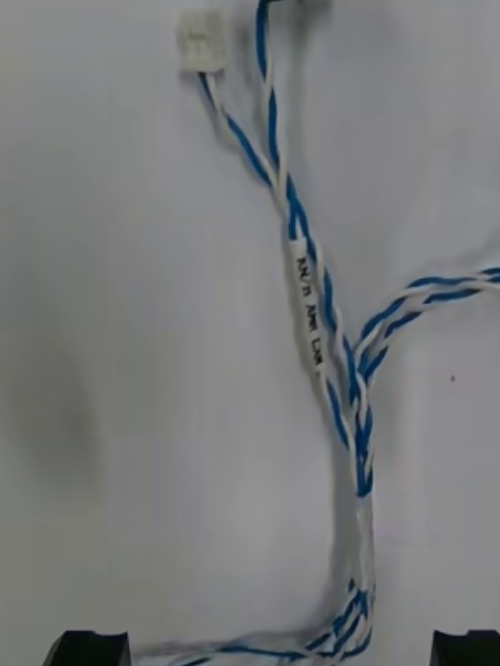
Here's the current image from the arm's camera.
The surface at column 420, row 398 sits 4.7 inches from the camera.
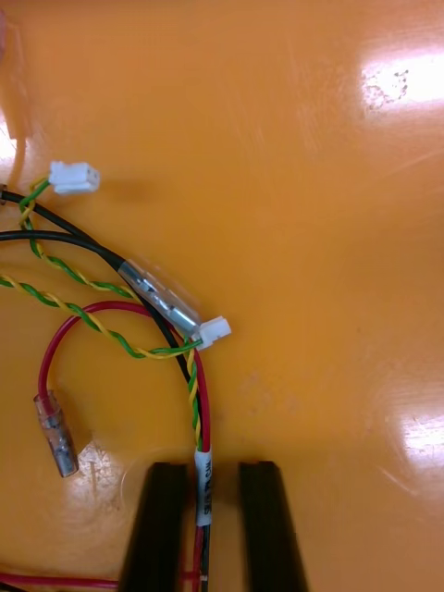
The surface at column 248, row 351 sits 3.6 inches from the camera.
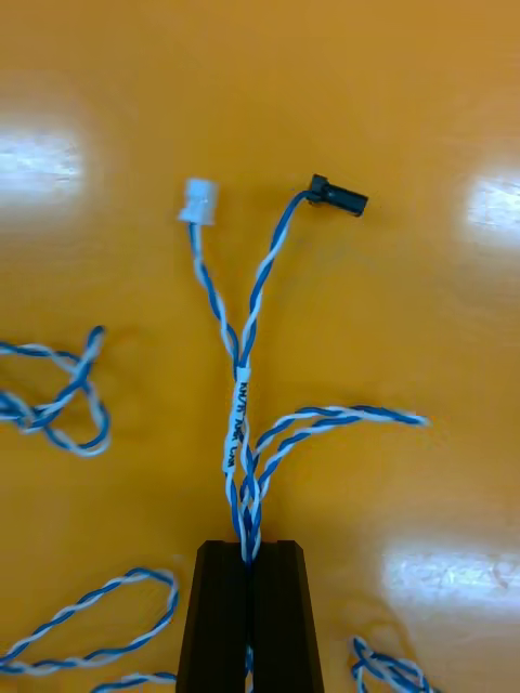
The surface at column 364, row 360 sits 3.7 inches from the camera.
